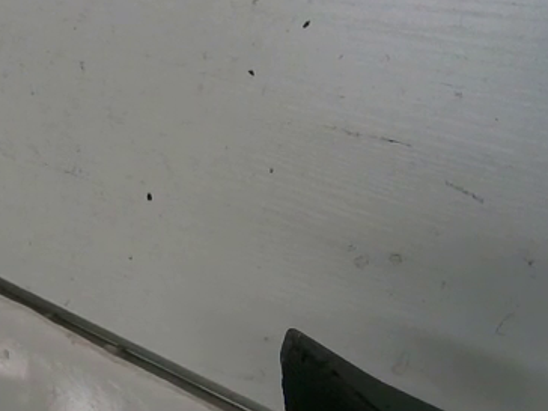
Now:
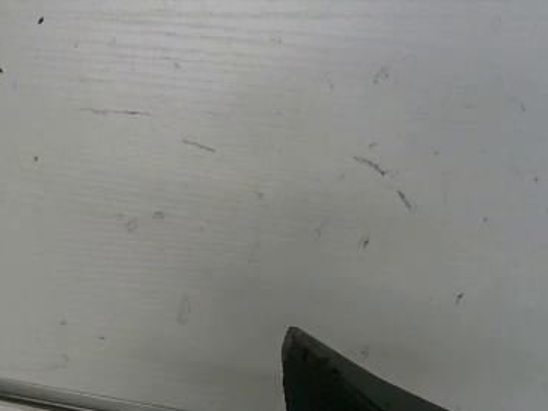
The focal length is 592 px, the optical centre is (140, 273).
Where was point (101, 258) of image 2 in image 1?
[321, 286]
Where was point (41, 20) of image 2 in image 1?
[307, 24]
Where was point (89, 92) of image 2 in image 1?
[345, 110]
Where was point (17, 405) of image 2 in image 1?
[204, 402]
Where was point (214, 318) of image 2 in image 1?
[435, 380]
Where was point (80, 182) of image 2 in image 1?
[314, 204]
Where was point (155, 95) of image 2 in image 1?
[424, 125]
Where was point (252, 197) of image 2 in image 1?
[518, 263]
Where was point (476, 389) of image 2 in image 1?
out of view
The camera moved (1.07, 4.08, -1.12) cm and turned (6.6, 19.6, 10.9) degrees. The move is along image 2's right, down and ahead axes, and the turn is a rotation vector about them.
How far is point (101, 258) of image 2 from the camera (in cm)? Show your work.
In image 1: (321, 286)
Lens distortion: small
With the camera's turn undone = (321, 286) rotated by (-6.6, -19.6, -10.9) degrees = (120, 338)
Disparity in y = 338 − 258 = 80 px
Pixels from centre = 338 − 273 = 65 px
Depth = (focal length × move down − pixels from centre × move ahead) / disparity = (592 × 4.08 − 65 × (-1.12)) / 80 = (2415.36 − (-72.8)) / 80 = 2488.16 / 80 = 31.1 cm
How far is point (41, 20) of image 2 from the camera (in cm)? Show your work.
In image 1: (307, 24)
Lens distortion: small
With the camera's turn undone = (307, 24) rotated by (-6.6, -19.6, -10.9) degrees = (58, 99)
Disparity in y = 99 − 20 = 79 px
Pixels from centre = 99 − 273 = -174 px
Depth = (focal length × move down − pixels from centre × move ahead) / disparity = (592 × 4.08 − (-174) × (-1.12)) / 79 = (2415.36 − 194.88) / 79 = 2220.48 / 79 = 28.1 cm
